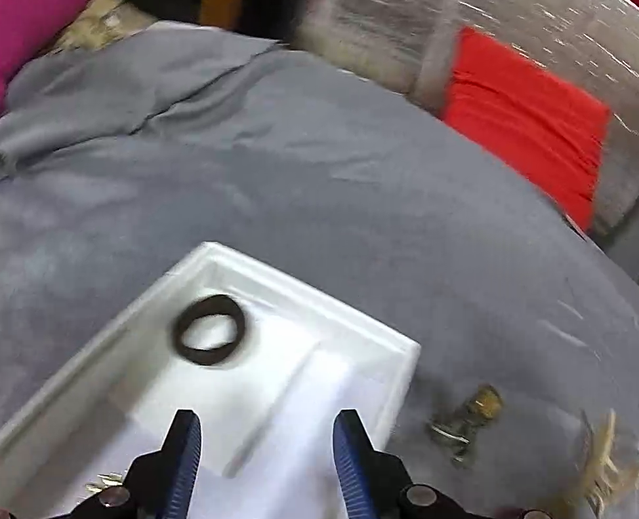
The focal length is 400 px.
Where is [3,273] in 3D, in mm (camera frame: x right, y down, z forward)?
(-217, 2, 217)

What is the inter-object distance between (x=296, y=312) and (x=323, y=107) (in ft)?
1.206

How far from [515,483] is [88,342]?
0.961 feet

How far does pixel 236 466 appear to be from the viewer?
17.2 centimetres

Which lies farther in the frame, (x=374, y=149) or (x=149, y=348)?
(x=374, y=149)

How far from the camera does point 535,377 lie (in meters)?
0.308

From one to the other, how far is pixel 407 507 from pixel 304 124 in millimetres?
489

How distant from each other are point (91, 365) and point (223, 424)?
72mm

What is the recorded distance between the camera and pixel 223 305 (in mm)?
227

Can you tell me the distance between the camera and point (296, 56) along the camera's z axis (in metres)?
0.565

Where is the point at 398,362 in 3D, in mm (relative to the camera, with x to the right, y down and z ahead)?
(43, 54, 209)

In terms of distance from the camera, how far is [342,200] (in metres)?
0.428

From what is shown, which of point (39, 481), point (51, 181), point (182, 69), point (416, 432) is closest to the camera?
point (39, 481)

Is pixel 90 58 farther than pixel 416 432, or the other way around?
pixel 90 58

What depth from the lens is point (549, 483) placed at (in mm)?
227

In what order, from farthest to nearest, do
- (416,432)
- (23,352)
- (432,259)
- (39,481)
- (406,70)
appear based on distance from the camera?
(406,70) → (432,259) → (416,432) → (23,352) → (39,481)

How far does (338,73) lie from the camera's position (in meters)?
0.580

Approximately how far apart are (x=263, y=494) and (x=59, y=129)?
39.3cm

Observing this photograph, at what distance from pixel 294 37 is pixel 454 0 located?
0.404 metres

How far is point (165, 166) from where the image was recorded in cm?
36.6

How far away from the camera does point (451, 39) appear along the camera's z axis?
2.687 ft

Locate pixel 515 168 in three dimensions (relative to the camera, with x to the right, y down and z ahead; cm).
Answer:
(39.0, -19.0, 72.0)
